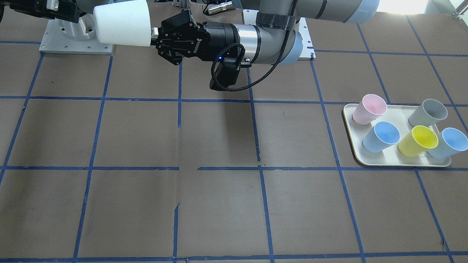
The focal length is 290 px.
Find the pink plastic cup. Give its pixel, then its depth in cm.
(371, 106), 93.8 cm
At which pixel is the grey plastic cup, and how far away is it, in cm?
(430, 112), 92.2 cm
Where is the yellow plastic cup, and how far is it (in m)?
(420, 139), 0.882 m
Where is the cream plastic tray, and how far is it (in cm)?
(391, 140), 87.3 cm
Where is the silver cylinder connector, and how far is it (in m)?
(224, 6), 1.177 m
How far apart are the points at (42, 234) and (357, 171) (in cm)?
88.5
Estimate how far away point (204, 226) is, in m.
0.78
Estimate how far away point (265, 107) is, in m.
0.97
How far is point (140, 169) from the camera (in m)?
0.84
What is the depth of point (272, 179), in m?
0.85
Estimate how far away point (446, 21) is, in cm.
122.7
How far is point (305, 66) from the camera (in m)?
1.07
